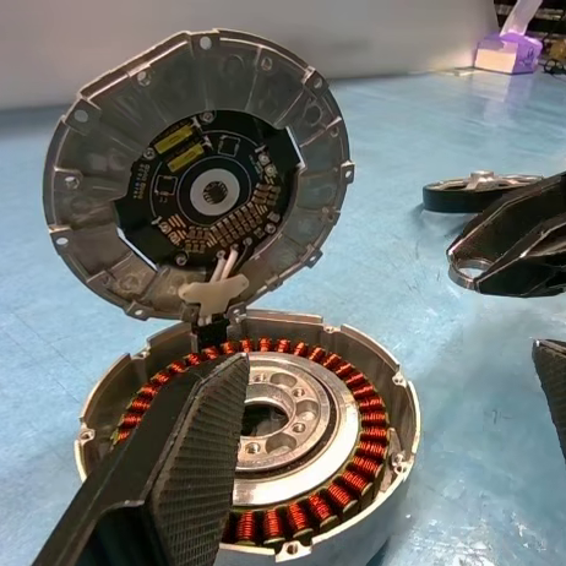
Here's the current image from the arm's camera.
width of the lid at (200, 168)? A rough figure will do.
About 9 centimetres
Find the distance between the lid at (200, 168) and the camera. A rough figure will do.
About 14 centimetres
